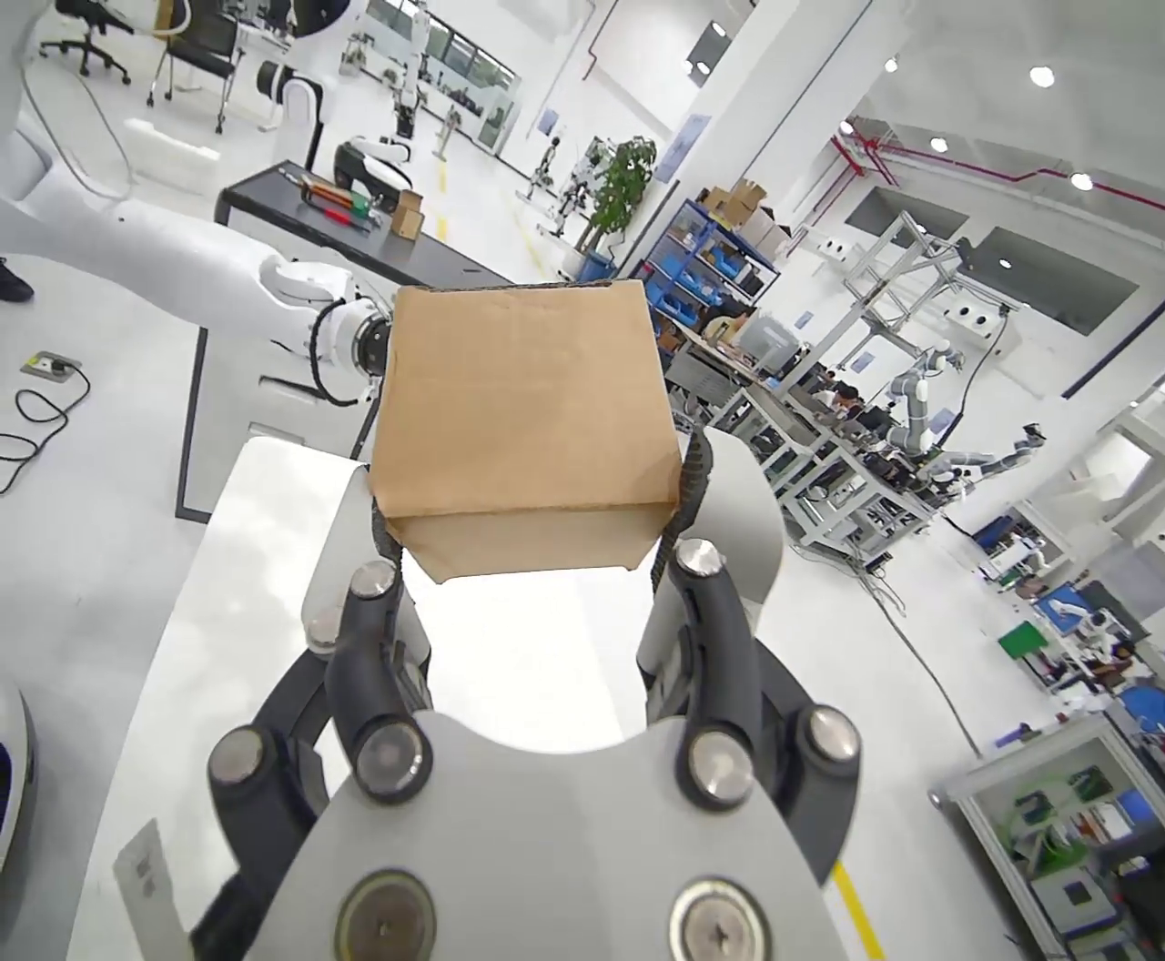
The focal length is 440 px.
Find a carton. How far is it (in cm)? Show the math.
Location: (524, 428)
Edges: (376, 436), (674, 429)
Apparent size = √((674 − 376)² + (436 − 429)²) = 298 px
True size ≈ 7.7 cm
Distance = focal length × true size / apparent size = 440 × 7.7 / 298 = 11.4 cm
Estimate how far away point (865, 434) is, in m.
3.829
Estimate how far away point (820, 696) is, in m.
2.248
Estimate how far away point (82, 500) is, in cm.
110.1
